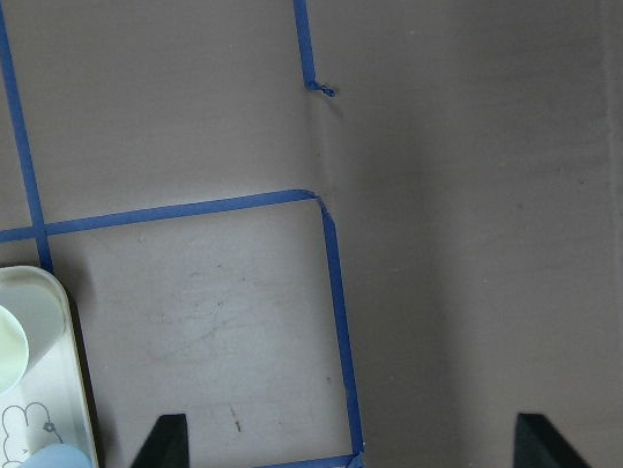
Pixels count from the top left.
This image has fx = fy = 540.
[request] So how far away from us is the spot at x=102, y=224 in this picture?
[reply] 44.8 cm
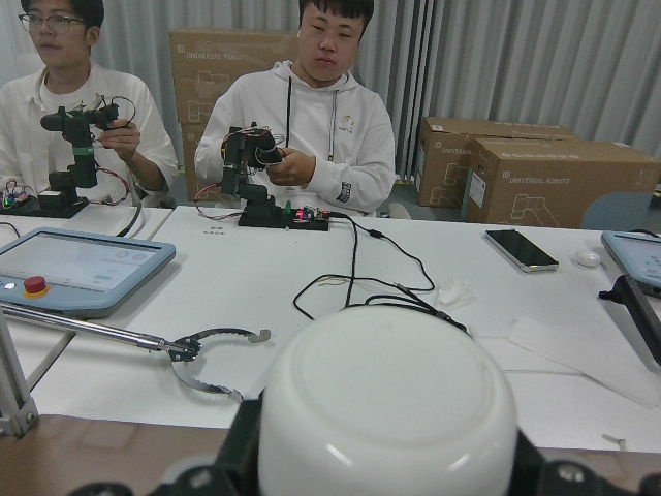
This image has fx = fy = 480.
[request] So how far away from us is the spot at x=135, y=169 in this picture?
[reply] 132.6 cm
